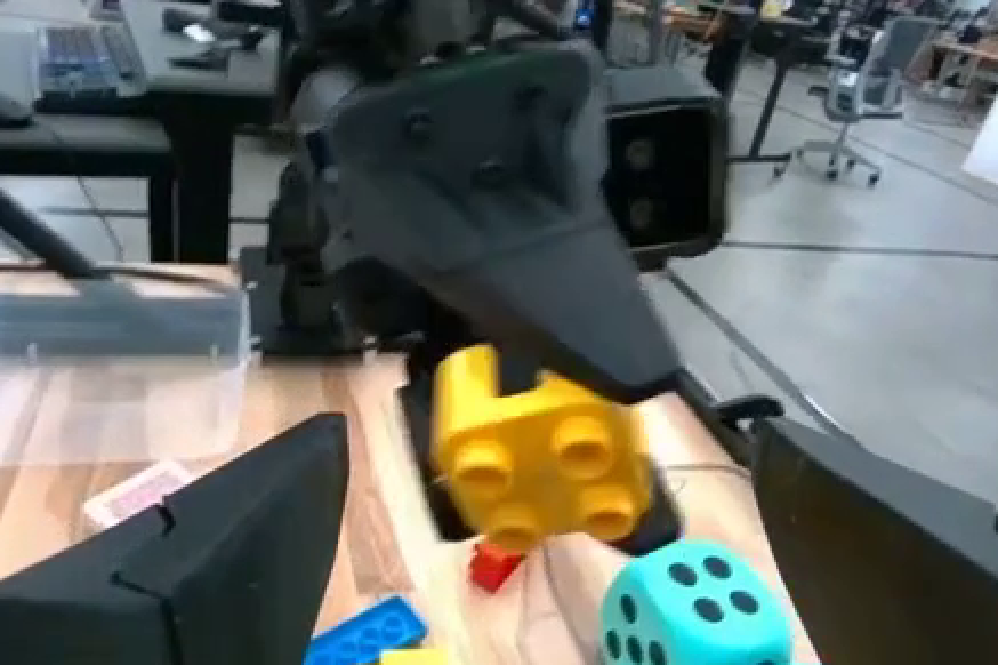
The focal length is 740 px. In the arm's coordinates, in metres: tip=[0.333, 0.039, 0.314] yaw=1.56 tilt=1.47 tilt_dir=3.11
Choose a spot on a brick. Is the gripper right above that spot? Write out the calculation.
Brick: at (530, 442)
Spot straight below the gripper: (532, 545)
Offset right in the picture ~ -0.003 m
Offset up in the picture ~ 0.008 m
Picture right, in the arm's axes = (cos(yaw), sin(yaw)) = (cos(1.56), sin(1.56)) = (0.011, 1.000)
Picture up, in the arm's axes = (-sin(yaw), cos(yaw)) = (-1.000, 0.011)
Move = offset right * picture right + offset up * picture up = -0.003 * (0.011, 1.000) + 0.008 * (-1.000, 0.011) = (-0.008, -0.003) m
Goal = tip + move = (0.333, 0.039) + (-0.008, -0.003) = (0.325, 0.036) m
Distance to move = sqrt((-0.008)**2 + (-0.003)**2) = 0.009 m
Lined up (within 0.02 m)? 0.009 < 0.02, so yes
